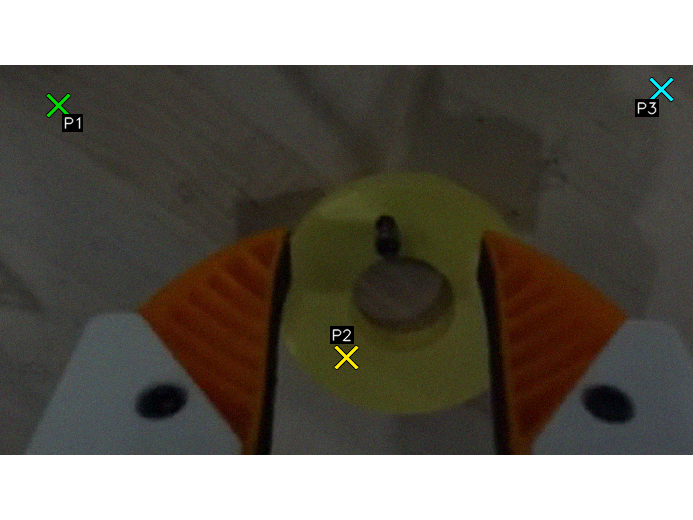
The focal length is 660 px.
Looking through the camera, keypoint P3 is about 8.4 inches away.
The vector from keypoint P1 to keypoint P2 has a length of 5.4 inches.
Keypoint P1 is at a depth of 9.3 inches.
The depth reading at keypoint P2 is 9.6 inches.
